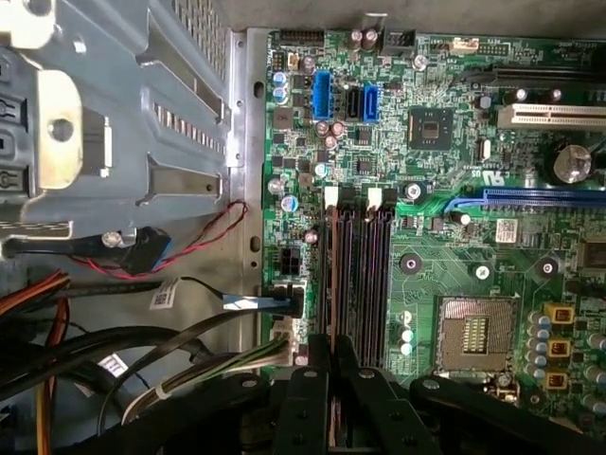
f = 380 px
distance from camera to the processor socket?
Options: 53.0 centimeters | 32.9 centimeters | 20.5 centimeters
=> 20.5 centimeters
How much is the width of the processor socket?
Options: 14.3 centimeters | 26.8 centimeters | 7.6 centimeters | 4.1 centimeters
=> 4.1 centimeters
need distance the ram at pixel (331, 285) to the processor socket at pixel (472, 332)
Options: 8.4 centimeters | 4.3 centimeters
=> 8.4 centimeters
